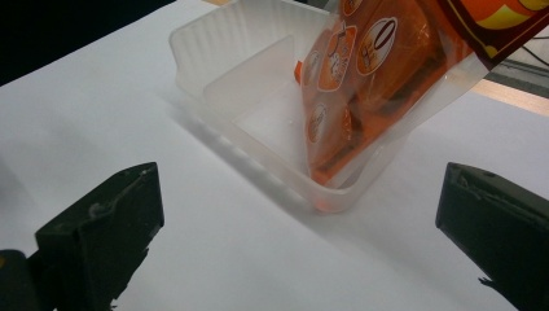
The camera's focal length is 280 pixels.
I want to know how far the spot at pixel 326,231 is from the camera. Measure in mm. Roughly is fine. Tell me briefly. Approximately 235 mm.
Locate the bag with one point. 369,83
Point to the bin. 220,58
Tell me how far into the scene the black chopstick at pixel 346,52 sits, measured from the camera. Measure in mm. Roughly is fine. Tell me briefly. I don't see any black chopstick in this image.
